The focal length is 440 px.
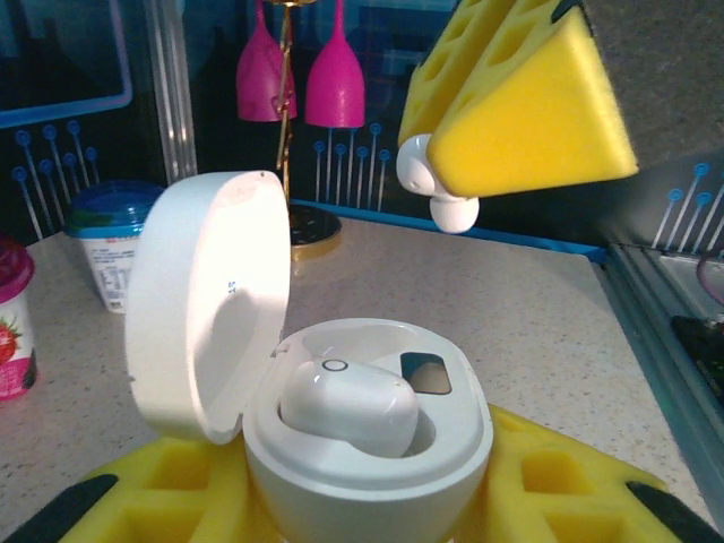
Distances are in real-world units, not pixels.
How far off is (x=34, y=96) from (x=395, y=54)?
466 mm

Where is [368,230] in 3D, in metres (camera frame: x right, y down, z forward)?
(0.009, -0.061, 0.660)

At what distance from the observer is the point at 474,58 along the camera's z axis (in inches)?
4.53

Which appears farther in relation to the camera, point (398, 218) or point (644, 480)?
point (398, 218)

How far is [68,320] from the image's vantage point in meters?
0.42

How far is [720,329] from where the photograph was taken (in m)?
0.45

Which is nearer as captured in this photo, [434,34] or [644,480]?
[644,480]

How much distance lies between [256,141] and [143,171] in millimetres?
191

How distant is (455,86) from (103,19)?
675 millimetres

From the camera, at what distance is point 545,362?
1.346 feet

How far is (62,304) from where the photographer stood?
43.8 cm

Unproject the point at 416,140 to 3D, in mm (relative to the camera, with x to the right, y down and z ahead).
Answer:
(13, -32, 107)

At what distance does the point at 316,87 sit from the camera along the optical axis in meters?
0.58

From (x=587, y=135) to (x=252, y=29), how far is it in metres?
0.70

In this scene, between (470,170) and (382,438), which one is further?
(470,170)

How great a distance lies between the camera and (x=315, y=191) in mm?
760

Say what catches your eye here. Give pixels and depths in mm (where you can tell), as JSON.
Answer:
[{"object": "loose earbud", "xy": [436, 187], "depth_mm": 107}, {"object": "lid", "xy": [204, 311]}, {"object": "seated earbud", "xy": [345, 407], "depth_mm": 62}]

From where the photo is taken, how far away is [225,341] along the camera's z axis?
3.24 inches
